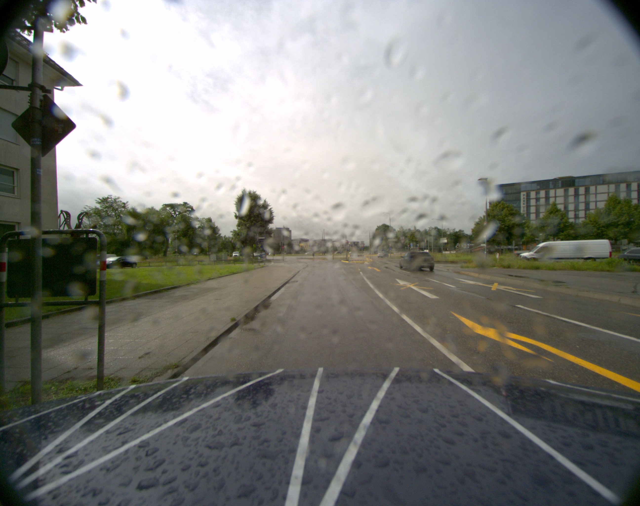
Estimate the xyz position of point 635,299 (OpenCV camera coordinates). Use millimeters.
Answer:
(8875, 1238, 6338)

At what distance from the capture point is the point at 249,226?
3519 centimetres

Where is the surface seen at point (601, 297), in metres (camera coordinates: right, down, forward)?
(8.38, 1.25, 6.71)

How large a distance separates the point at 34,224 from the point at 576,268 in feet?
108

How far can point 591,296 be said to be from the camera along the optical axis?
7.01m

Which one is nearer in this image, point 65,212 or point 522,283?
point 522,283

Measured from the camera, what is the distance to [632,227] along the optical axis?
44170mm

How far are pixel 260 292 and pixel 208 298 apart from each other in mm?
1970

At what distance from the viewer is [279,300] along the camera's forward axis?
8.06 metres

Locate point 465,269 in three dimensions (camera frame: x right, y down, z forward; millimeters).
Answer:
(12161, 1172, 19017)

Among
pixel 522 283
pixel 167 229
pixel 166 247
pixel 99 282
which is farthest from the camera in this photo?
pixel 166 247

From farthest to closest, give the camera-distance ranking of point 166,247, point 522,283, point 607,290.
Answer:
point 166,247 > point 522,283 > point 607,290

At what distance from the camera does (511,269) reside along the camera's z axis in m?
16.3

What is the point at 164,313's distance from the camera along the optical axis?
238 inches

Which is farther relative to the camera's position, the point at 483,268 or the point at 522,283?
the point at 483,268

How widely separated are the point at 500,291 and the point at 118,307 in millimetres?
13190

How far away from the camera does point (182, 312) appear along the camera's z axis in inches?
245

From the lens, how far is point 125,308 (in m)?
6.56

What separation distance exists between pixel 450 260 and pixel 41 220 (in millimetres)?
36242

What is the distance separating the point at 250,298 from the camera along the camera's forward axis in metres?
8.09

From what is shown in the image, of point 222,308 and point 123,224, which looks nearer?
point 222,308

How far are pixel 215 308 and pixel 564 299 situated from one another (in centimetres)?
1100

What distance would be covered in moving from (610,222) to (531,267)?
54.7 metres
